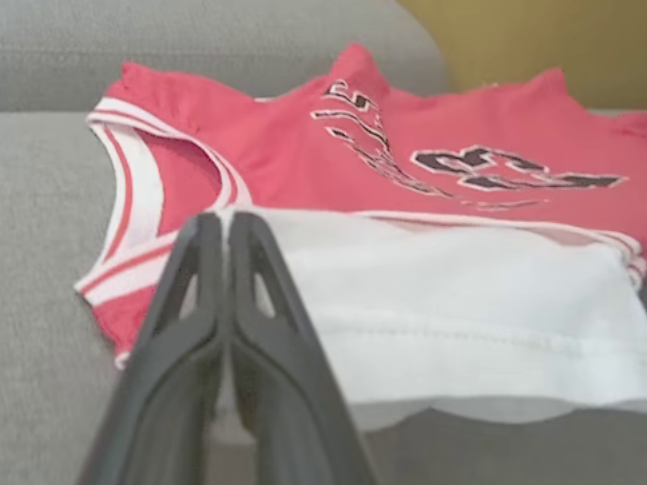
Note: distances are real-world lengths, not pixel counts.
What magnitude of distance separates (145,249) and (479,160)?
0.211m

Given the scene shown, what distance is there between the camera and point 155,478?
0.210 feet

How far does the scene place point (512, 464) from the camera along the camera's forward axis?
0.245m

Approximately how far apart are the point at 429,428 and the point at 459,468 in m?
0.016

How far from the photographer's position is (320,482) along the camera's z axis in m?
0.066

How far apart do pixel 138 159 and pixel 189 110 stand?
0.178 ft

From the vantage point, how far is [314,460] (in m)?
0.068

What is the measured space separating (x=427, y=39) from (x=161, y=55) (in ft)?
1.045

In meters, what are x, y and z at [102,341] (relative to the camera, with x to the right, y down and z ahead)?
(-0.079, 0.036, 0.229)

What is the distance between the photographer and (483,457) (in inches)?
9.60

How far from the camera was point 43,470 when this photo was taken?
0.619 feet

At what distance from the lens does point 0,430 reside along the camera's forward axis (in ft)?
0.634

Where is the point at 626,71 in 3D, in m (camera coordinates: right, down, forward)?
(0.313, -0.180, 0.715)

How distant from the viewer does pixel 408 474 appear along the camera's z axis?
9.01 inches

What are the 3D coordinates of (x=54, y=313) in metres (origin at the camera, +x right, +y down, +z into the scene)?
(-0.098, 0.026, 0.231)

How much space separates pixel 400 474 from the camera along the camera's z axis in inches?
8.97

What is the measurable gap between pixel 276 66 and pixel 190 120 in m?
0.238

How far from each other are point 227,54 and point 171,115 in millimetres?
215
